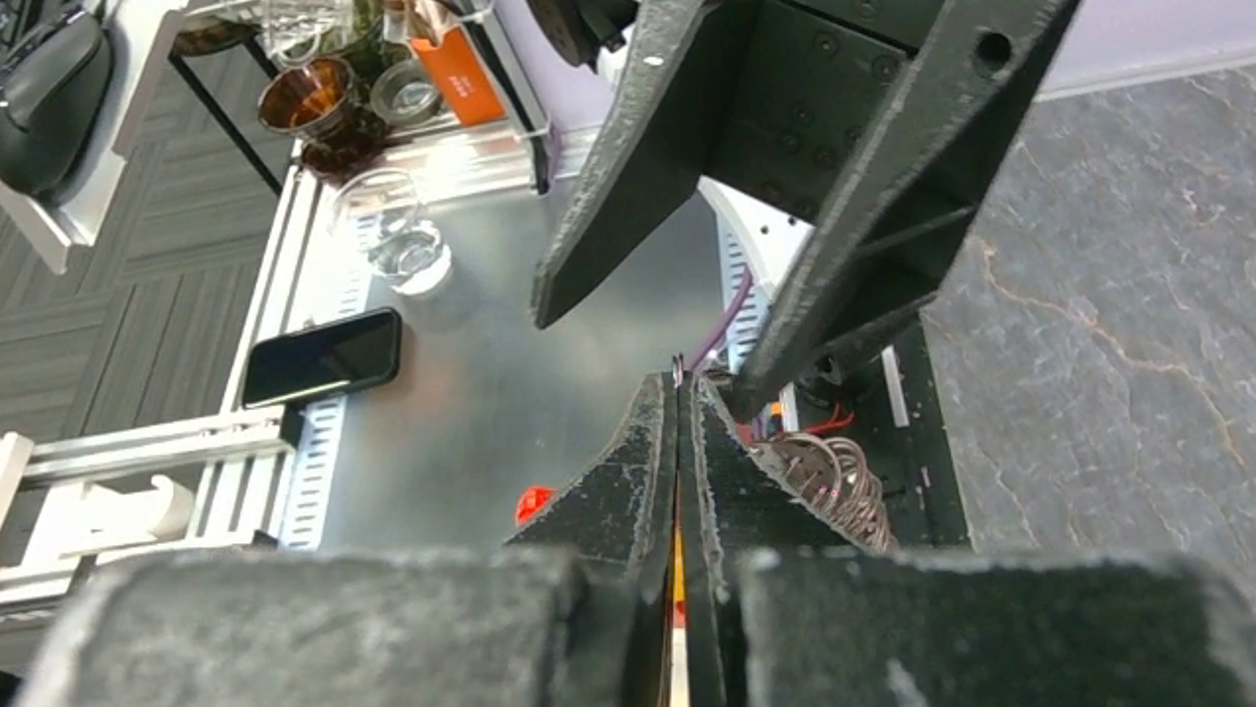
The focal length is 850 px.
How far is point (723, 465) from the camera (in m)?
0.10
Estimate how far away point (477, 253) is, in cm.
80.0
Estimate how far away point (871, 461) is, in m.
0.62
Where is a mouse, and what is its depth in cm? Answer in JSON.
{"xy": [46, 89], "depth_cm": 42.9}
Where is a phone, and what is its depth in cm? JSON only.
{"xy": [319, 361], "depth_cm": 75.1}
